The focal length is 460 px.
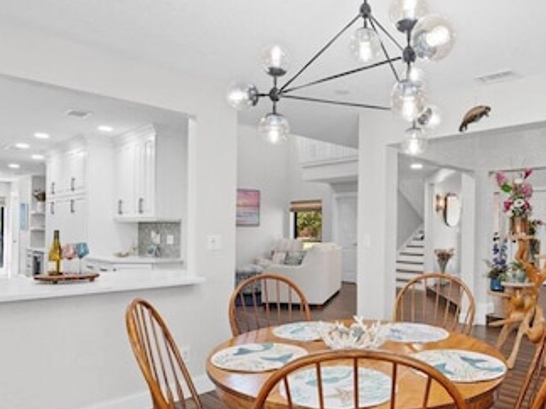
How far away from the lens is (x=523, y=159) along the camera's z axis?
5.61 m

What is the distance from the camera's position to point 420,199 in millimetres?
10586

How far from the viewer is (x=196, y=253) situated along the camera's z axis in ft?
12.6

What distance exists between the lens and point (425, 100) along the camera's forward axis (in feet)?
6.45

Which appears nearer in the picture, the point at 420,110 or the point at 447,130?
the point at 420,110

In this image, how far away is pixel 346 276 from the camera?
428 inches

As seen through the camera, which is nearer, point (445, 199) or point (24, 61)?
point (24, 61)

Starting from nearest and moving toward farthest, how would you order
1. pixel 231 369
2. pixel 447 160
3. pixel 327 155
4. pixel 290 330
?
pixel 231 369
pixel 290 330
pixel 447 160
pixel 327 155

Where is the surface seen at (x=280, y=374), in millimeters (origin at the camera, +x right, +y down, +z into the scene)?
(27, 415, 1117)

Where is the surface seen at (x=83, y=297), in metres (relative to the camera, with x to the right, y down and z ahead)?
(-1.21, 0.63, 3.36)

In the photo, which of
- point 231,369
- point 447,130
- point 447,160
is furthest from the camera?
point 447,160

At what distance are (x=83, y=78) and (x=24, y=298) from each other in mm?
1440

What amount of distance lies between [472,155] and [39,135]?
5639 mm

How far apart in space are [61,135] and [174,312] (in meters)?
3.75

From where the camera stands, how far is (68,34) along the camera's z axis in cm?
323

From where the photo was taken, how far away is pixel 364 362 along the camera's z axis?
69.4 inches

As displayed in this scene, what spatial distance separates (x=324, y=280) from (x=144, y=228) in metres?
2.94

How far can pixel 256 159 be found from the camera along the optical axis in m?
10.1

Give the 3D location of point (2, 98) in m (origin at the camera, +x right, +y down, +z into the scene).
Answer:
(-2.42, -0.97, 4.94)

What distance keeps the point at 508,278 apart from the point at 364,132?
6.77 feet

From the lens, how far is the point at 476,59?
307 cm

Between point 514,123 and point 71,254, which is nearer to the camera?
point 514,123

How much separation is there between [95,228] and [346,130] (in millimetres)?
3435
